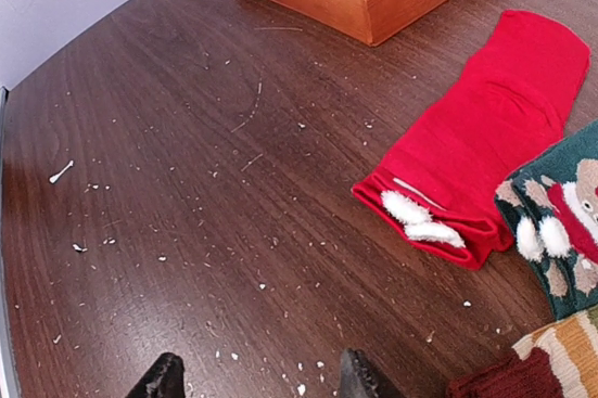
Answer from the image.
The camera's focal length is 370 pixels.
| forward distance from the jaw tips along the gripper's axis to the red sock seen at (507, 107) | 13.0 centimeters |
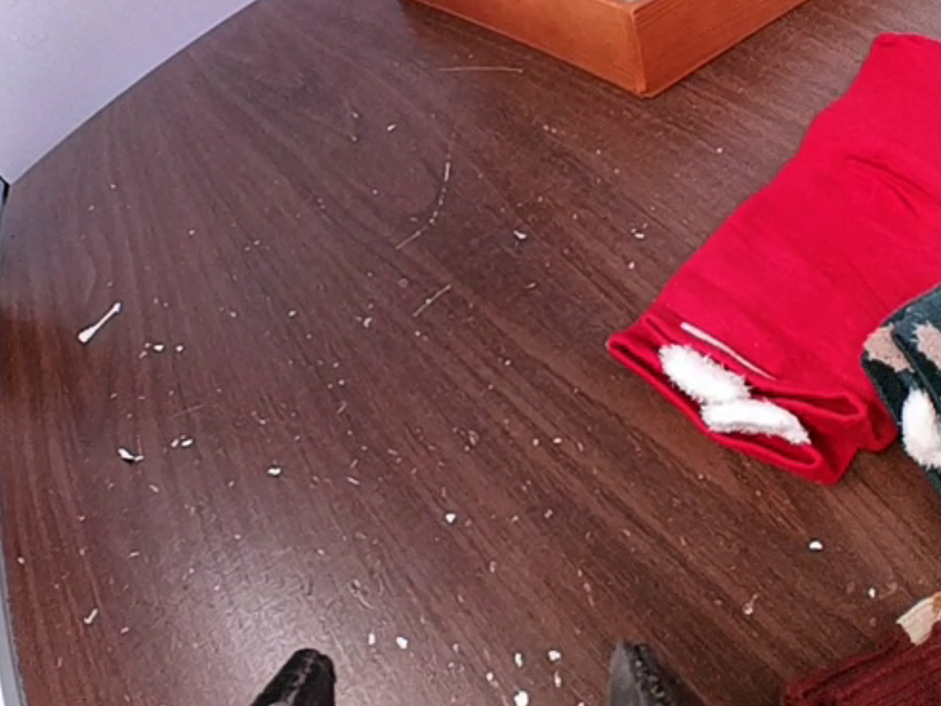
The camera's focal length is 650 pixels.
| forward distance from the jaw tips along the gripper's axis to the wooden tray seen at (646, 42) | 22.5 centimeters |
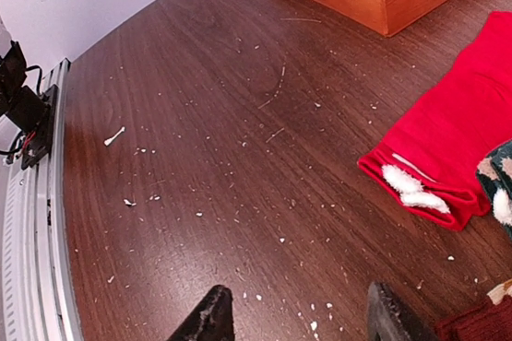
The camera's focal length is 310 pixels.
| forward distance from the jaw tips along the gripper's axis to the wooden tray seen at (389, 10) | 22.9 centimeters |
